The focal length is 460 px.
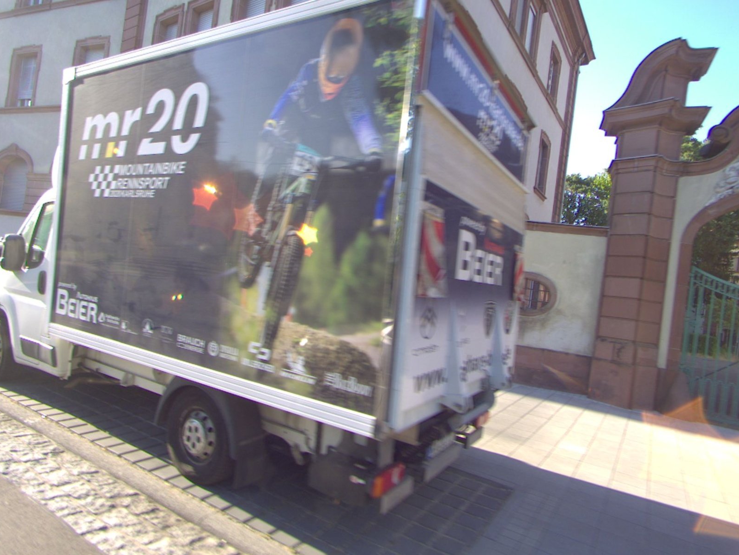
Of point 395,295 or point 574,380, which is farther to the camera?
point 574,380

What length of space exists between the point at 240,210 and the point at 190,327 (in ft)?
2.78

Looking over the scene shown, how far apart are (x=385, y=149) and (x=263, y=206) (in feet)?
2.79

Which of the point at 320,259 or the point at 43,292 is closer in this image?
the point at 320,259

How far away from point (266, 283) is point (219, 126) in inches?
42.4

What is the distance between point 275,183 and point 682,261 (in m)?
7.87

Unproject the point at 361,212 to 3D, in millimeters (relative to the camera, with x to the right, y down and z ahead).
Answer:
(-41, -326, 2390)

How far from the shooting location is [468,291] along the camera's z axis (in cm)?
300

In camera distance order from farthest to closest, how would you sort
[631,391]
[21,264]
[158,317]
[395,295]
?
[631,391], [21,264], [158,317], [395,295]

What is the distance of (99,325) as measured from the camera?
11.9 feet

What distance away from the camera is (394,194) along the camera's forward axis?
2.33 meters

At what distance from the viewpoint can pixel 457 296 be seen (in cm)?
284

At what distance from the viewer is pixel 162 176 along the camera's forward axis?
3283 millimetres

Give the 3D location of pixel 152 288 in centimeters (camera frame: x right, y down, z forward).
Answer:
(-156, 8, 329)

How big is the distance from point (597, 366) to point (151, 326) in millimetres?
7407

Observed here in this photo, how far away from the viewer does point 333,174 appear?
2.51 m

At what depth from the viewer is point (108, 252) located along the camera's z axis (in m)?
3.63

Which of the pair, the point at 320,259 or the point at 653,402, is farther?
the point at 653,402

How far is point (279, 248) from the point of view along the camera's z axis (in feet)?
8.86

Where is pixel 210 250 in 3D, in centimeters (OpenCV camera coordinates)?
(-104, -17, 299)

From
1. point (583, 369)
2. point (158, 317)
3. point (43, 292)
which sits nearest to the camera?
point (158, 317)

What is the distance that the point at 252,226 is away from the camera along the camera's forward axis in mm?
2808

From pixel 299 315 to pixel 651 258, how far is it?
7.51 m
